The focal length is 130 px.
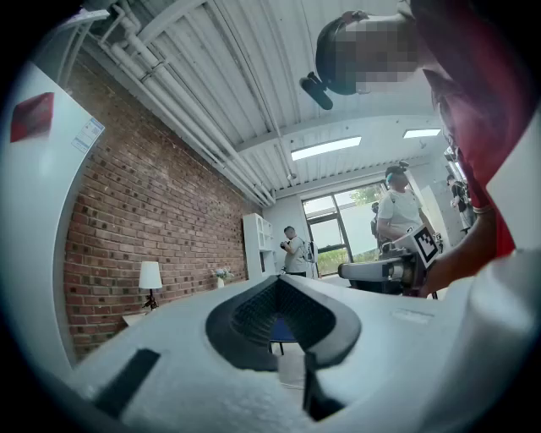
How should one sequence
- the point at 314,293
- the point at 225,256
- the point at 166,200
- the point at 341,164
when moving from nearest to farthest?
the point at 314,293 < the point at 166,200 < the point at 225,256 < the point at 341,164

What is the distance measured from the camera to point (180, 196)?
1.127m

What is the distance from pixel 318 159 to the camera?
2520mm

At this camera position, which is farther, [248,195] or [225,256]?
[248,195]

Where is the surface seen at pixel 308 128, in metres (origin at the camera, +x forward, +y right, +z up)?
(1.657, 0.504, 1.285)

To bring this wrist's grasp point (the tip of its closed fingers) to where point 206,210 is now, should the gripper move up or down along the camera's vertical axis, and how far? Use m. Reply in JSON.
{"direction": "up", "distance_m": 0.116}

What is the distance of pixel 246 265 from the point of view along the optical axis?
203.7 cm

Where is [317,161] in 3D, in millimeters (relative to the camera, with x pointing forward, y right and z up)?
(2599, 946, 1168)

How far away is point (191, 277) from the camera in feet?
3.353

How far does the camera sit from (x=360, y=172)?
116.68 inches

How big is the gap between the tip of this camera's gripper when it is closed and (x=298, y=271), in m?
2.079

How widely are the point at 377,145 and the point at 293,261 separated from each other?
10.169 feet

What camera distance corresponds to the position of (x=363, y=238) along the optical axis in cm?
285.0

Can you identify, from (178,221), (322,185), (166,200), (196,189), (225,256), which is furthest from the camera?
(322,185)

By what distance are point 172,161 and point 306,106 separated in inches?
73.55

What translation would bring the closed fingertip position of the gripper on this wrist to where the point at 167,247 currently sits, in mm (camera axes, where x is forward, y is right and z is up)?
(774, -912, -221)

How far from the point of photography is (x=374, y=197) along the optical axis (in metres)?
3.037

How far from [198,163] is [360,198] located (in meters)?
3.793

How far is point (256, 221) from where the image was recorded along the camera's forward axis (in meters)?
2.136

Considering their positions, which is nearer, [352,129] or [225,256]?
[225,256]

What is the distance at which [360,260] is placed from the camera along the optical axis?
2.724 m

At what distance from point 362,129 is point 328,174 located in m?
1.380

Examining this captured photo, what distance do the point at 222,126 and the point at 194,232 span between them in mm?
1487

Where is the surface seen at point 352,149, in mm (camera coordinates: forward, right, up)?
(2308, 1688, 1417)

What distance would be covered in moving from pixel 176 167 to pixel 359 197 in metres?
3.980

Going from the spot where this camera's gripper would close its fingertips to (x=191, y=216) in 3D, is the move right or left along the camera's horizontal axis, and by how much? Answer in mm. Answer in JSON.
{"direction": "left", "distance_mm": 891}

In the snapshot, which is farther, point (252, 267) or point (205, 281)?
point (252, 267)
